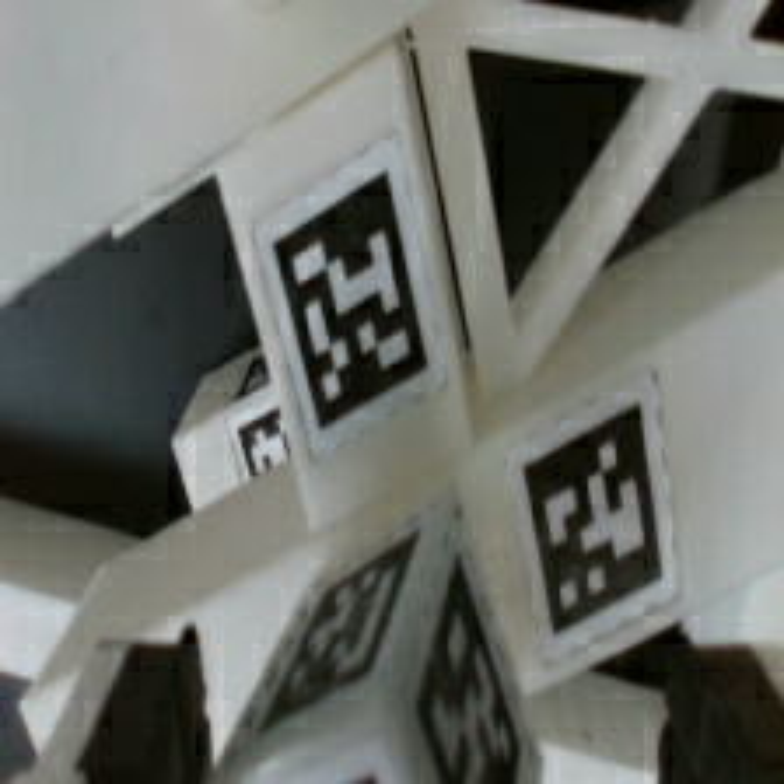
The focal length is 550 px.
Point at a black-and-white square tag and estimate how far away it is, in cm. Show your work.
Position in the image: (344, 260)
Endpoints: (277, 316), (423, 280)
Apparent span = sqrt((423 - 277)^2 + (316 - 280)^2) = 150 px
Real span: about 2.5 cm
Depth = focal length * real span / apparent span = 550 * 2.5 / 150 = 9.2 cm
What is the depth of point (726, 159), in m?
0.18
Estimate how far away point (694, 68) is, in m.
0.09
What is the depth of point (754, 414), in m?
0.09
